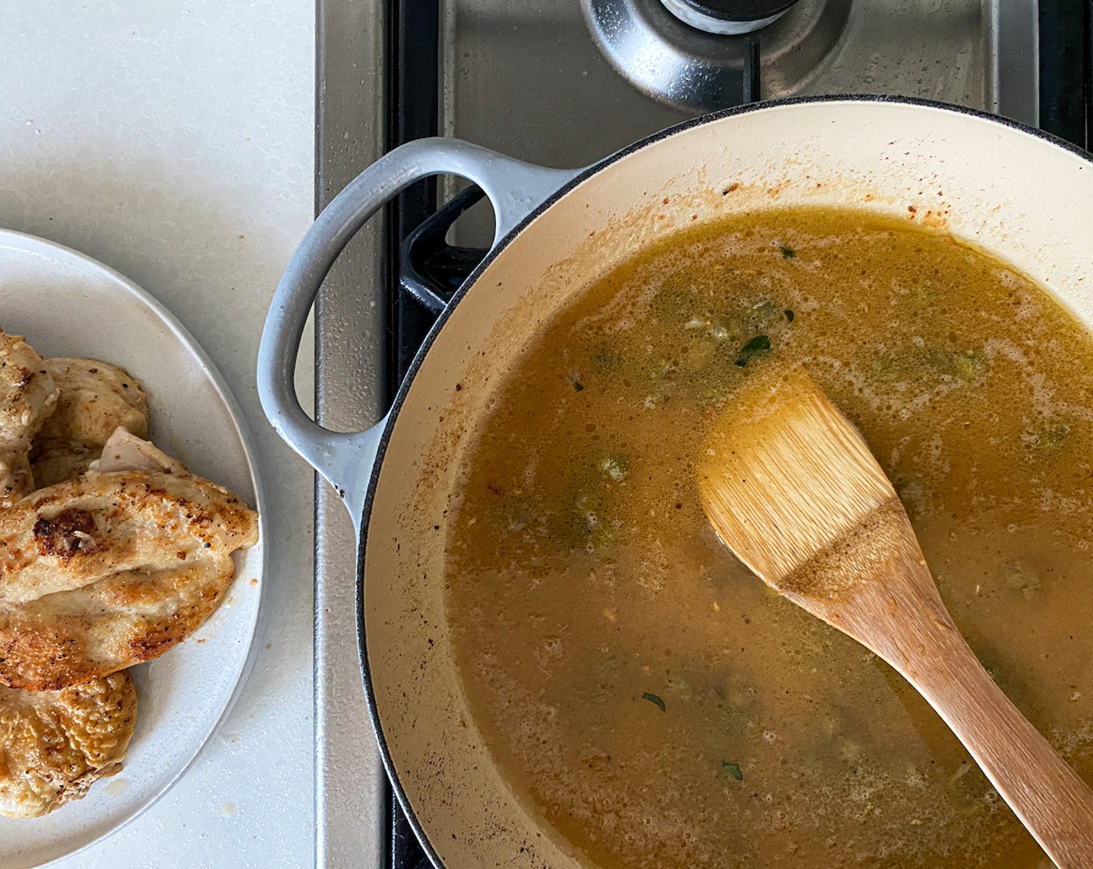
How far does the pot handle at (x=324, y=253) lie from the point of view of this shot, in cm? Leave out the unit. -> 34.5
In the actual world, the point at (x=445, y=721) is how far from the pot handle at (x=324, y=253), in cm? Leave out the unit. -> 16.7
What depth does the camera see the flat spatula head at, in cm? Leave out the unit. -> 39.6
